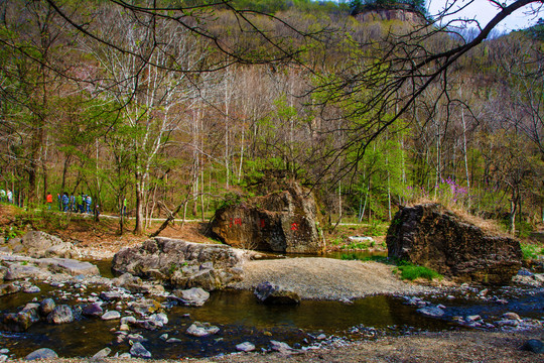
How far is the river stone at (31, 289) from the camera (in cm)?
719.9
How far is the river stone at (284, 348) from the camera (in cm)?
504.3
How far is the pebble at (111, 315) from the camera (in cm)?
601.6
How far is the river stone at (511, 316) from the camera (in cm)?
691.8
